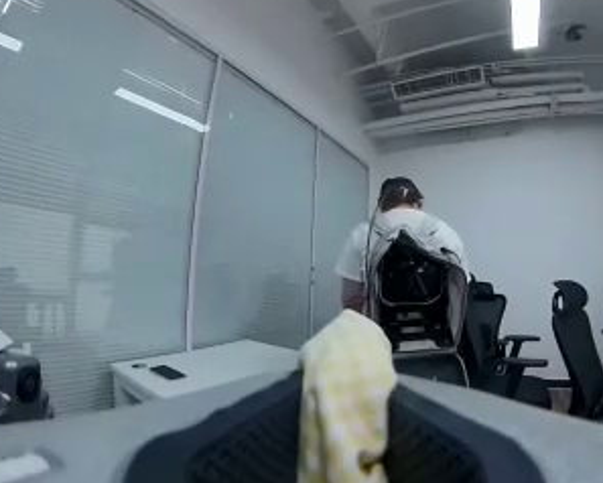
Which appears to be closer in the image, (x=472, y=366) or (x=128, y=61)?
(x=128, y=61)

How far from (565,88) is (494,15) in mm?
1039

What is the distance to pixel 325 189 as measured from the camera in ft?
9.307

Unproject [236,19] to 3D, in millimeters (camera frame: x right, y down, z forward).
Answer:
(-490, -1560, 1864)

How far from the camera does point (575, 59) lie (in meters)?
2.096

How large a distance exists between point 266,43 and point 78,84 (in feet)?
4.914

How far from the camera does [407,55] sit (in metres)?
2.498

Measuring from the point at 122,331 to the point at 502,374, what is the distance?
240.5 centimetres

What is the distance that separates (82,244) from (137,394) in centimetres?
67.3

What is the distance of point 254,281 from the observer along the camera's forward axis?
6.807ft

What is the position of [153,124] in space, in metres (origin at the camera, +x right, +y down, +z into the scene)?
(-0.777, -0.593, 1.465)

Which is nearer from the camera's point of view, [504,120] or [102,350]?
[102,350]

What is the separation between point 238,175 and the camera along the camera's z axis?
1.958 m

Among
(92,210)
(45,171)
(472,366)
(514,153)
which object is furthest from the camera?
(514,153)

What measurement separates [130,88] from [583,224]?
396.3 centimetres

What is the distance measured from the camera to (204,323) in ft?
5.667

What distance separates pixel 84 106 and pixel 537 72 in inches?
151.20

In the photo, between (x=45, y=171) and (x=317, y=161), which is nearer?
(x=45, y=171)

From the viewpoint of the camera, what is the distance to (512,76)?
8.148 feet

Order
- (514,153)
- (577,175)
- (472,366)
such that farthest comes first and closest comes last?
(514,153) > (577,175) > (472,366)

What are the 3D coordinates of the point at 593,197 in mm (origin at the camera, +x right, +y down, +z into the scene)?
(3021, -416, 2370)

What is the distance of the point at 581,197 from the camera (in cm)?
245.2

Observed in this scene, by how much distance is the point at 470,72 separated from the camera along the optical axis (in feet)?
8.077
